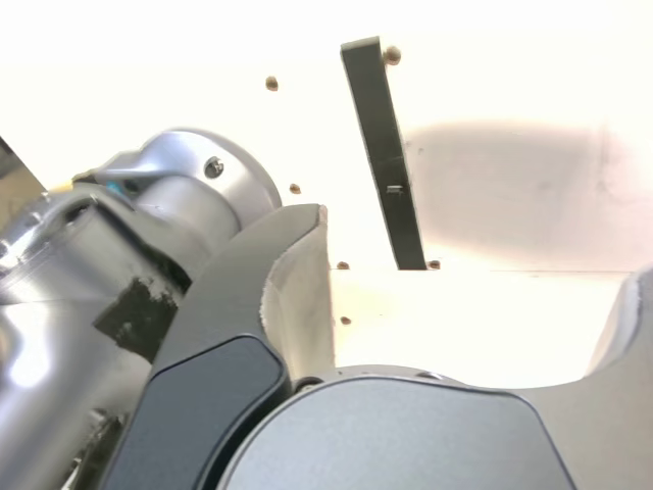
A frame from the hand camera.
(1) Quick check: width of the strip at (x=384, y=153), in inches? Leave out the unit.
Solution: 0.7
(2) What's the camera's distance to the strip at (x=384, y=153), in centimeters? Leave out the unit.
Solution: 21.8
